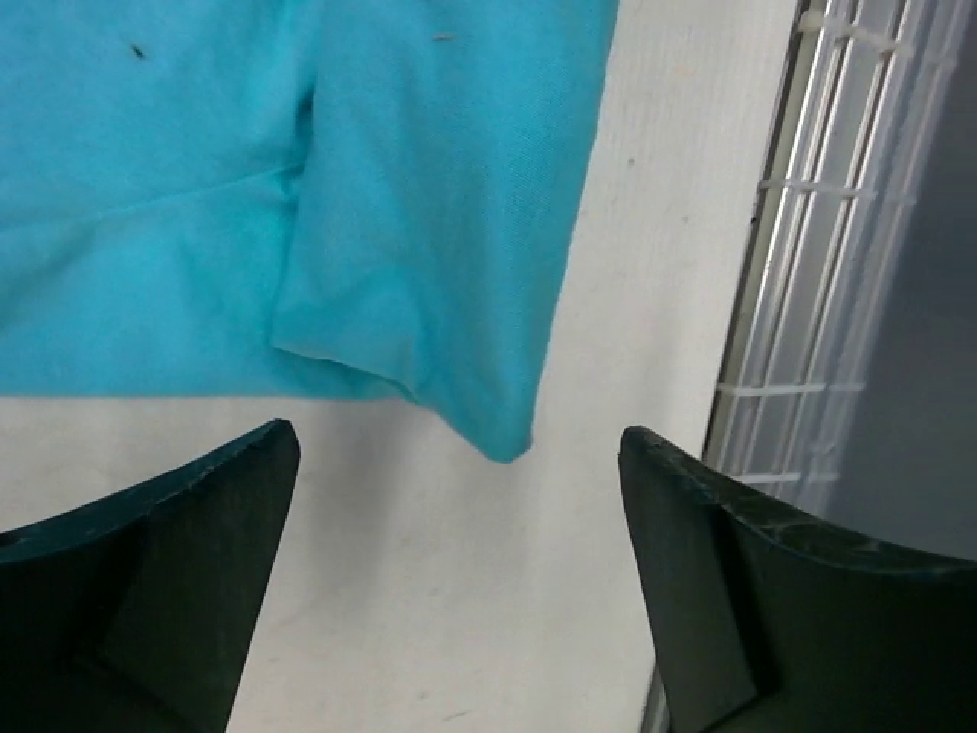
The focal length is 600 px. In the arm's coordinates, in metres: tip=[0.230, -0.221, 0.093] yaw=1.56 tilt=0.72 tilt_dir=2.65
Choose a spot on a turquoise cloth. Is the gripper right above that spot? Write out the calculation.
Turquoise cloth: at (266, 197)
Going straight down, the gripper lands at: (404, 387)
Gap right in the picture: about -0.037 m
Gap up in the picture: about 0.060 m
Picture right, in the arm's axes = (cos(yaw), sin(yaw)) = (cos(1.56), sin(1.56)) = (0.011, 1.000)
Picture up, in the arm's axes = (-sin(yaw), cos(yaw)) = (-1.000, 0.011)
Move = gap right * picture right + gap up * picture up = -0.037 * (0.011, 1.000) + 0.060 * (-1.000, 0.011) = (-0.060, -0.036) m
Target = tip + move = (0.230, -0.221) + (-0.060, -0.036) = (0.170, -0.257) m
Length of the move = sqrt((-0.060)^2 + (-0.036)^2) = 0.070 m
Lined up (within 0.02 m)? 0.070 >= 0.02, so no
